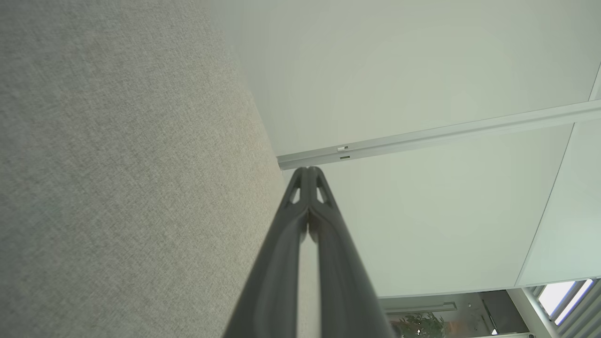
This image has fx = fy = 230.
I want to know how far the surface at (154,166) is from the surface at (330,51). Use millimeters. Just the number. 482
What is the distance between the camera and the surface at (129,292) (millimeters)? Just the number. 136
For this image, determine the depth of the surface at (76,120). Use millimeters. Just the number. 123
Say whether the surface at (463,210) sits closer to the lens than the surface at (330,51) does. No.
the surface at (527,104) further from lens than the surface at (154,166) Yes.
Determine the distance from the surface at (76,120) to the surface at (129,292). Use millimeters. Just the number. 107
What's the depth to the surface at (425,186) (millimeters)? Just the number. 709
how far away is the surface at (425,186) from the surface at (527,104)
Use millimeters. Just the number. 324
